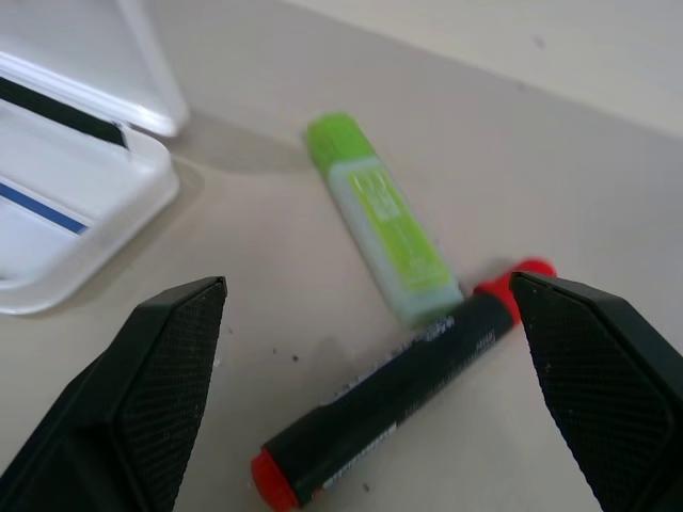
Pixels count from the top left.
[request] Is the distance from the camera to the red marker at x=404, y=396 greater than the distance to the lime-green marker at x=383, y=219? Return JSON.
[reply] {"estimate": false}
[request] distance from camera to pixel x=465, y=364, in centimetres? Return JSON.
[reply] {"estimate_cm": 14.5}
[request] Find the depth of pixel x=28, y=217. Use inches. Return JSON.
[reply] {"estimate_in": 6.6}
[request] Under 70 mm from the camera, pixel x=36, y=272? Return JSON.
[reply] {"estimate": false}
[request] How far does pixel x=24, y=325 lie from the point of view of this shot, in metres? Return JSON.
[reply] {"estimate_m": 0.145}
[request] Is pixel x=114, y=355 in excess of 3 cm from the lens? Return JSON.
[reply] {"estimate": true}
